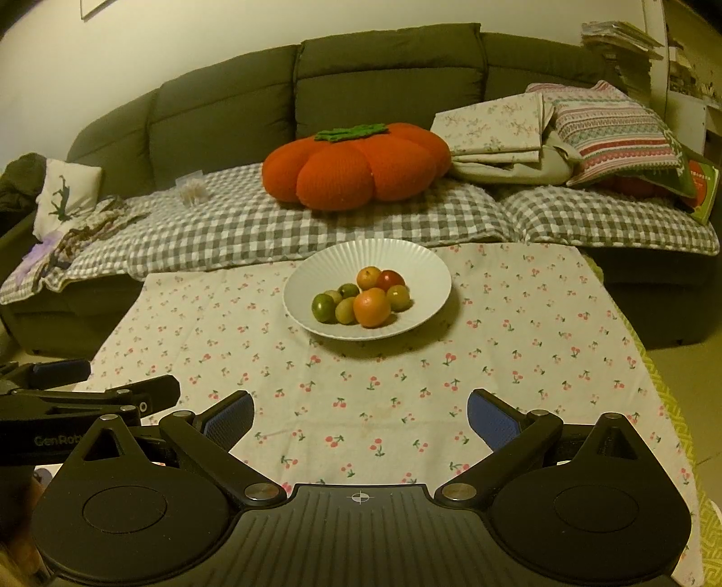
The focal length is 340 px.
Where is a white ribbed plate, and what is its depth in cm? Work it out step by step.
Location: (424, 267)
Edges: (283, 290), (451, 290)
Span in pixels = 451 - 283 = 168 px
Real span ≈ 21.0 cm
Depth = focal length * real span / span in pixels = 340 * 21.0 / 168 = 42.5 cm
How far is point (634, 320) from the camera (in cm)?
60.3
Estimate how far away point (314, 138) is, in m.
0.573
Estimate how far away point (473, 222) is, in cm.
51.5
